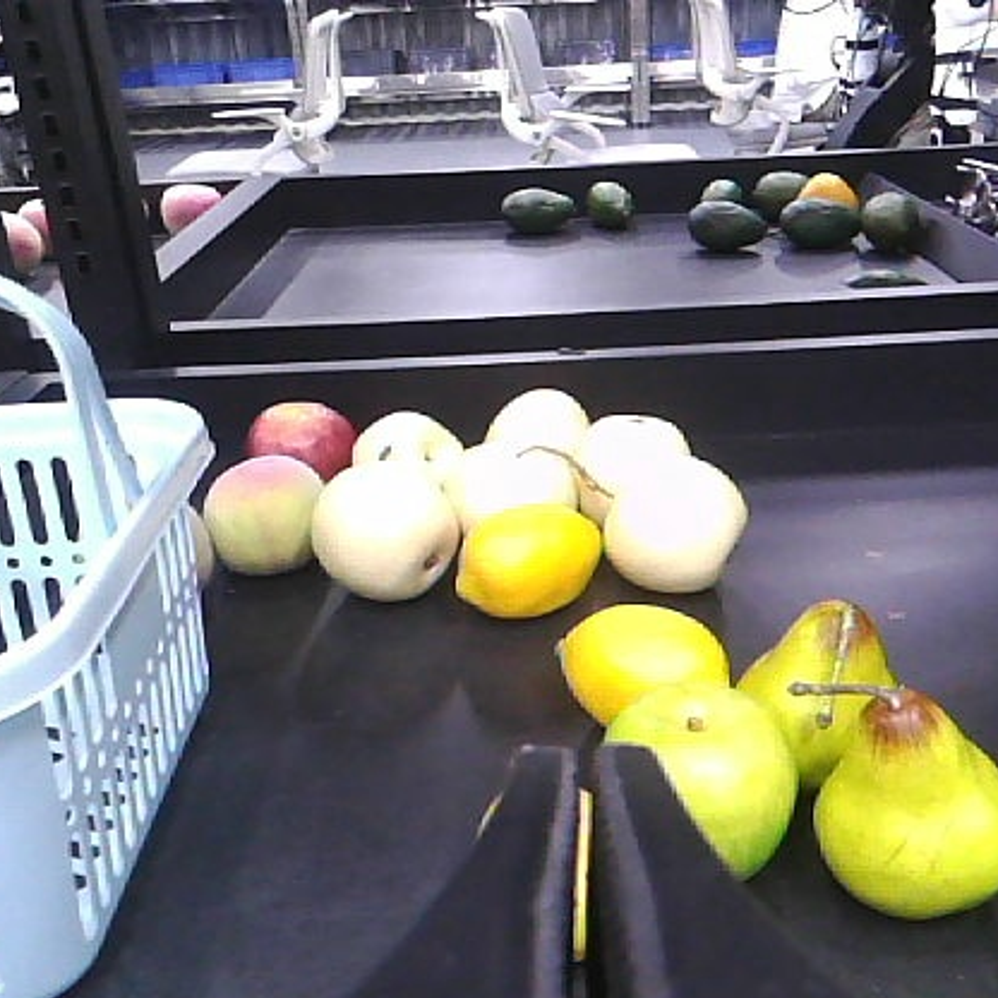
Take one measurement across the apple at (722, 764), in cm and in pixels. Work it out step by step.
Real size: about 7.9 cm
Edge pixels: (650, 690), (786, 829)
Size in the image = sqrt((786 - 650)^2 + (829 - 690)^2) = 194 px
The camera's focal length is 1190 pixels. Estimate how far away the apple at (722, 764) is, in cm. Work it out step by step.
Depth = focal length * real size / size in the image = 1190 * 7.9 / 194 = 48.5 cm
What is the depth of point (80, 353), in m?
0.442
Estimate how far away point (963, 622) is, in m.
0.668
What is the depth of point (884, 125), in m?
2.567
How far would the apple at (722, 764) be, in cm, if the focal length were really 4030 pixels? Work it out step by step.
Depth = focal length * real size / size in the image = 4030 * 7.9 / 194 = 164.1 cm
